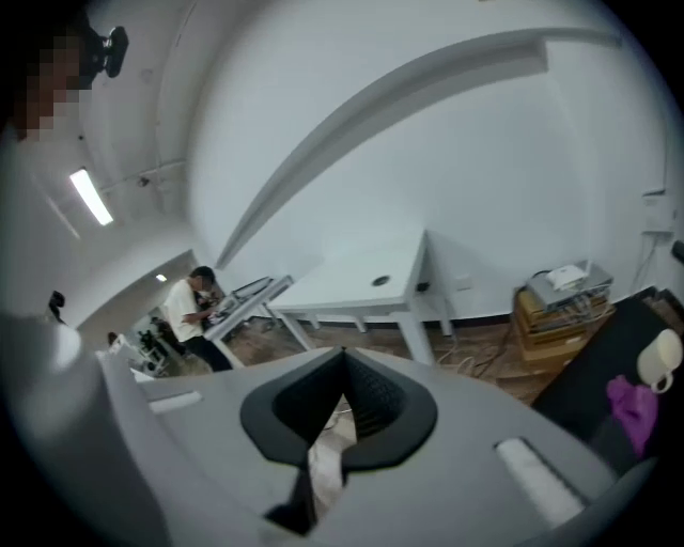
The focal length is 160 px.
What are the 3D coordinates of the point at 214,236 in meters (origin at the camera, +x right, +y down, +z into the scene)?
(-1.919, -0.480, 1.939)

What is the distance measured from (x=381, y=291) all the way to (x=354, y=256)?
0.50 m

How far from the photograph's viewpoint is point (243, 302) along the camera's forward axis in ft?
4.57

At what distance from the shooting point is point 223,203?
1417mm

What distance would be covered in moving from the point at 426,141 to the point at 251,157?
1.15 meters

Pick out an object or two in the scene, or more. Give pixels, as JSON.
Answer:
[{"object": "cup", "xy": [664, 353]}]

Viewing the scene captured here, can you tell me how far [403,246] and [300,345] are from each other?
156.8cm

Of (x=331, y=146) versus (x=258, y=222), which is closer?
(x=331, y=146)

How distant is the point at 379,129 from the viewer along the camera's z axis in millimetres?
632

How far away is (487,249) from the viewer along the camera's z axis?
2.135 feet

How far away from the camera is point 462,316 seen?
88.7cm

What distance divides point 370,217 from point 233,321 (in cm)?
129.7

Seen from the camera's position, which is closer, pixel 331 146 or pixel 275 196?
pixel 331 146

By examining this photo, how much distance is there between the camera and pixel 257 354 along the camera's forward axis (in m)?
1.87

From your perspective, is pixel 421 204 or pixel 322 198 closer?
pixel 421 204

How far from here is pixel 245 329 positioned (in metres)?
2.85

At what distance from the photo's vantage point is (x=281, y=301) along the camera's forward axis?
0.80 metres

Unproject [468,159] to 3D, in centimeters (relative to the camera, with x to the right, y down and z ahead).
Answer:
(53.5, -48.0, 51.6)
